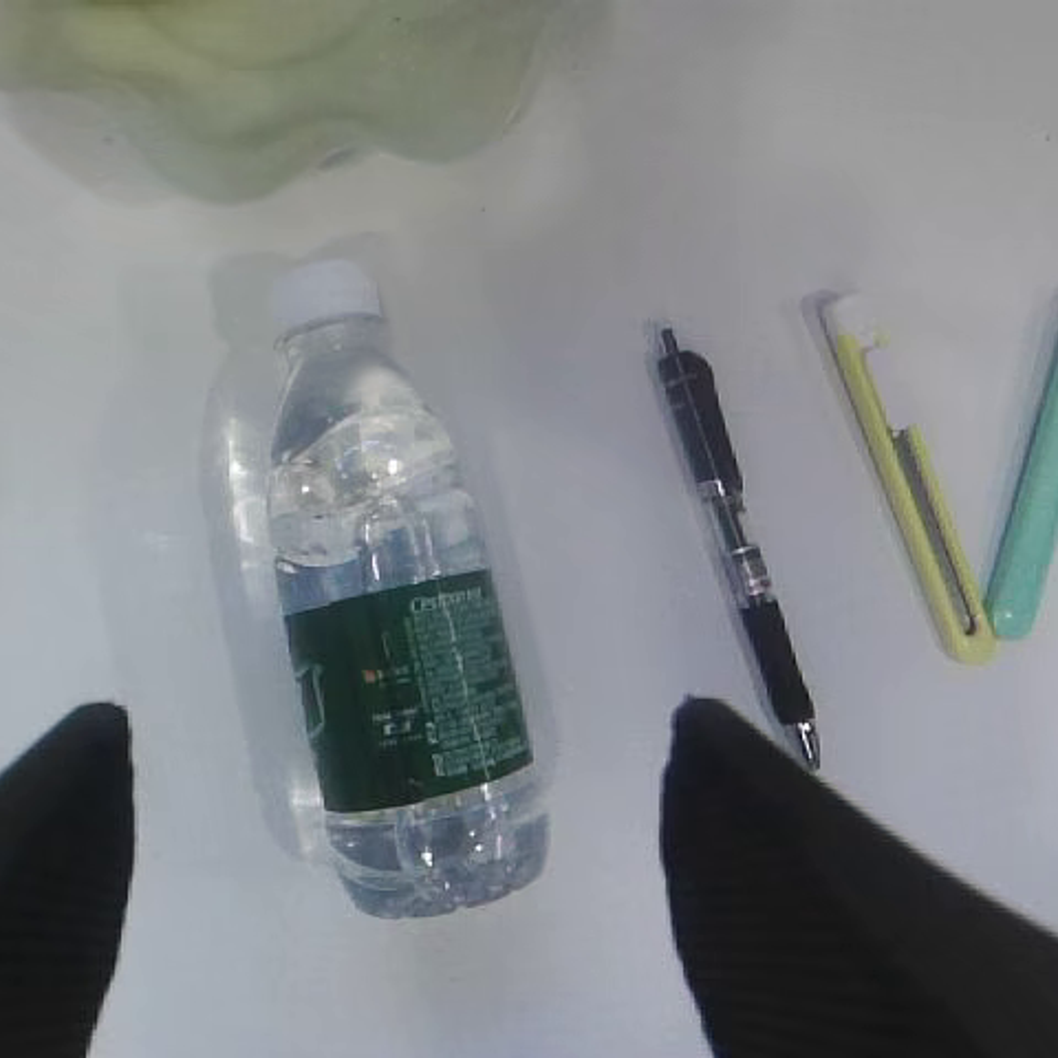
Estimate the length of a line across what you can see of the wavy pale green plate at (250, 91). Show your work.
Physical size: about 16.4 cm
Edge pixels: (14, 101), (523, 101)
Size in pixels = 523 - 14 = 509 px
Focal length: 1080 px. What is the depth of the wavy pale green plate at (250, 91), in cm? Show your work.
Distance = focal length * physical size / size in pixels = 1080 * 16.4 / 509 = 34.8 cm
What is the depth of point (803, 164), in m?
0.377
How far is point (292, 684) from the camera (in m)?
0.326
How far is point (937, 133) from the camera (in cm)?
38.6
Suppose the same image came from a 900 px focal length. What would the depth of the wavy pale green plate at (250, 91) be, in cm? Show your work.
Distance = focal length * physical size / size in pixels = 900 * 16.4 / 509 = 29.0 cm
